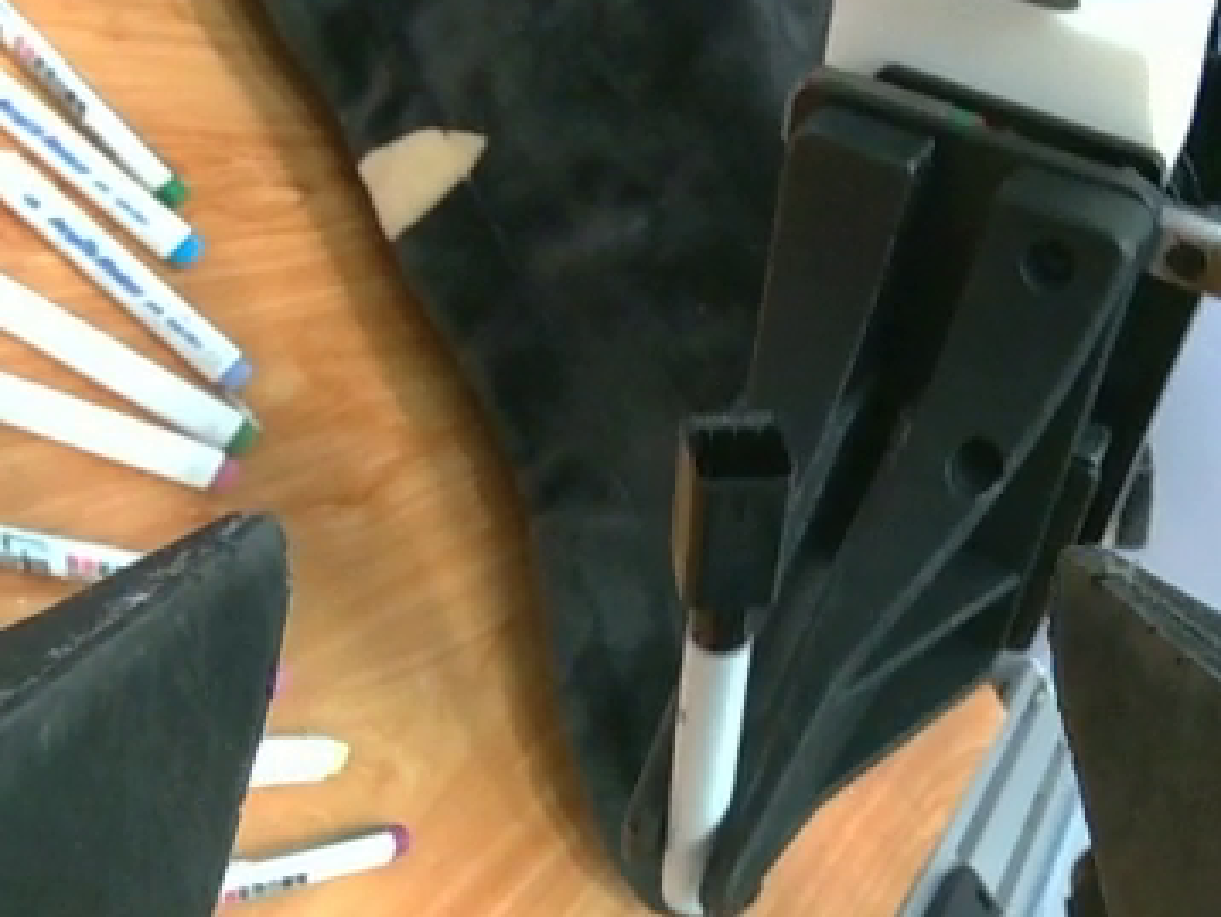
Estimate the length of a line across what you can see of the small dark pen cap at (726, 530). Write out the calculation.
Actual size ≈ 1.3 cm
Endpoints: (677, 530), (782, 530)
Size in the image = 782 − 677 = 105 px
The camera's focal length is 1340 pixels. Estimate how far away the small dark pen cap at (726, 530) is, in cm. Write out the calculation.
Distance = focal length × actual size ÷ size in the image = 1340 × 1.3 ÷ 105 = 16.6 cm
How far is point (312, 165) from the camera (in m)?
0.50
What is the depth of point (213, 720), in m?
0.13
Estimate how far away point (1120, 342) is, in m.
0.22
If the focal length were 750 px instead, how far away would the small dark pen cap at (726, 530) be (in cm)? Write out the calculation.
Distance = focal length × actual size ÷ size in the image = 750 × 1.3 ÷ 105 = 9.3 cm
